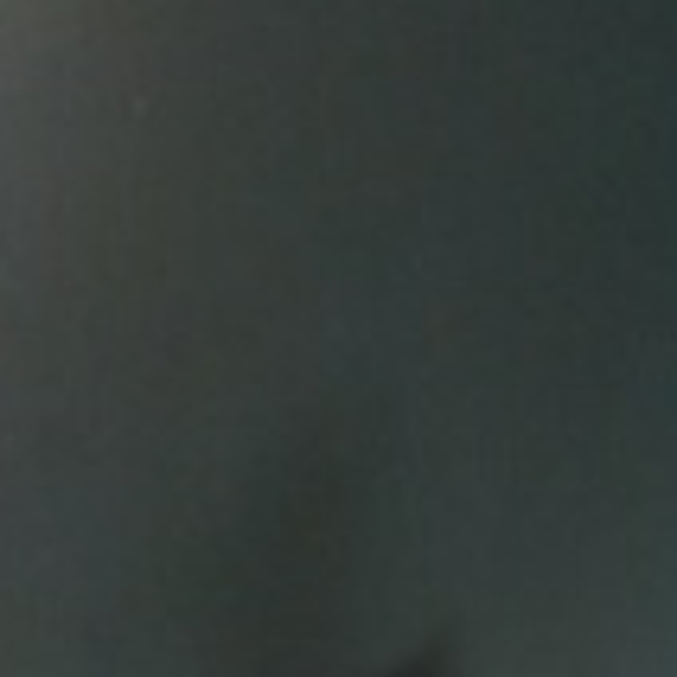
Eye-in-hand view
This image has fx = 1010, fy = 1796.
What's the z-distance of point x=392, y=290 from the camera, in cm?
I'd say 19.9 centimetres.
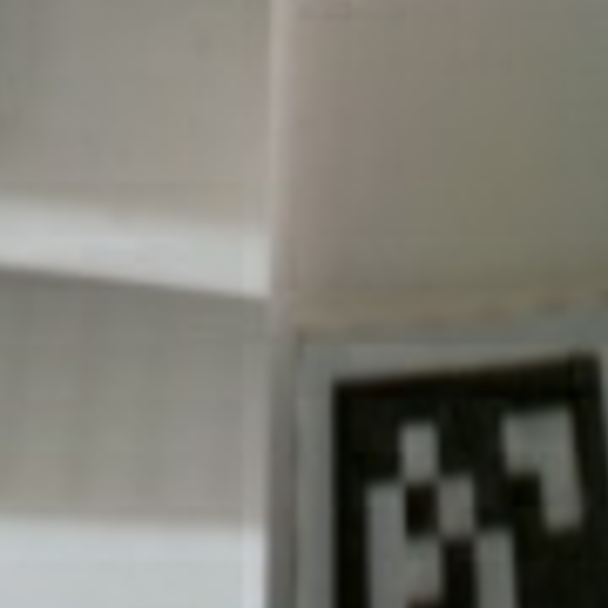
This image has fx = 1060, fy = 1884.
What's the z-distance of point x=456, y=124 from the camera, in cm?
I'd say 8.7 centimetres.
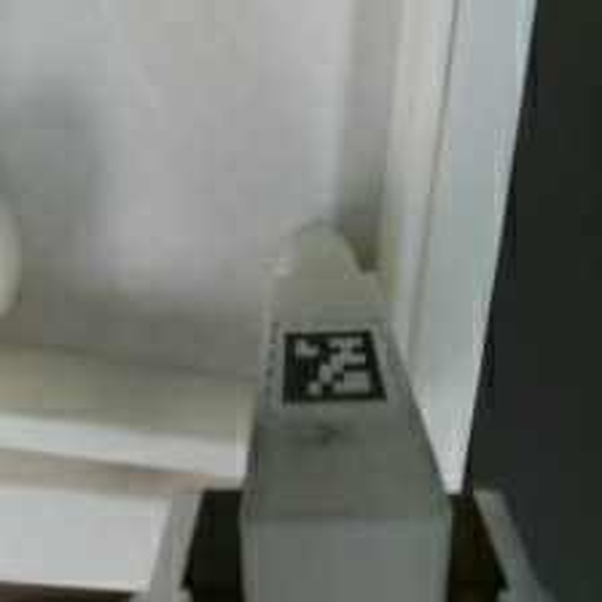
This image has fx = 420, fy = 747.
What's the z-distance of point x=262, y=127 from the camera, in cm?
I'd say 13.9 centimetres.
